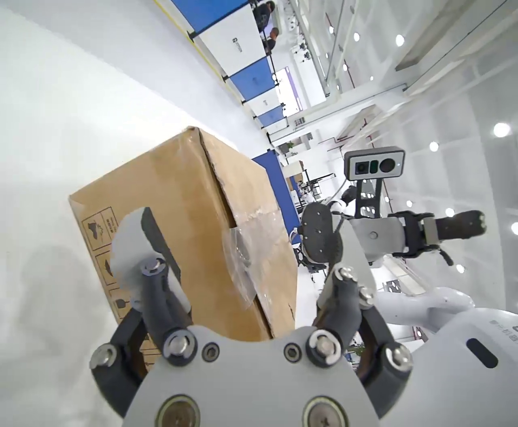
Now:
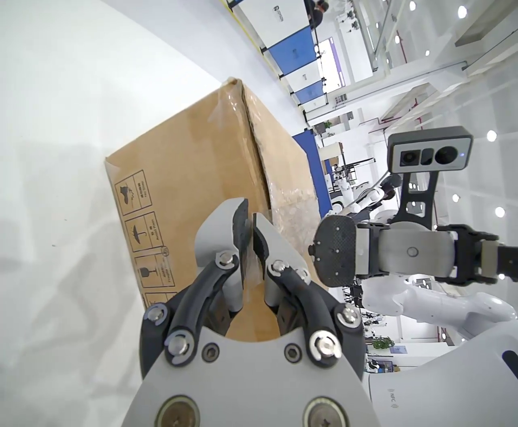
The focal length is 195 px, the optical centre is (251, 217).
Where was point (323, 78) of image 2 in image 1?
[283, 103]
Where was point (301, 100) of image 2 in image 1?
[264, 124]
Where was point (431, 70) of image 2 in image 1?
[376, 93]
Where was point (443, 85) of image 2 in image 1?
[387, 105]
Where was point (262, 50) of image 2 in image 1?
[224, 78]
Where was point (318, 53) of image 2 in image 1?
[276, 81]
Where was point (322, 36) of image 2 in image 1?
[279, 65]
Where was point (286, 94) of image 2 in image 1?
[250, 118]
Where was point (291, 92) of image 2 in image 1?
[254, 116]
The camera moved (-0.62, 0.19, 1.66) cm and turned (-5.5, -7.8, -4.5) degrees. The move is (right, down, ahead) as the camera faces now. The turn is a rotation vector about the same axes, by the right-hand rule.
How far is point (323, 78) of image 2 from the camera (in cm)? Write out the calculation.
Same point in image 1: (283, 103)
Lens distortion: too large to triangulate
Estimated depth ≈ 510.6 cm
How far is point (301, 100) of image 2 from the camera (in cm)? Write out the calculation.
Same point in image 1: (264, 124)
Lens distortion: small
Without the rotation = (264, 124) rotated by (5.5, 7.8, 4.5) degrees = (301, 100)
Shift in x = 301 − 301 = 0 px, too small to triangulate
Estimated depth ≈ 581.9 cm
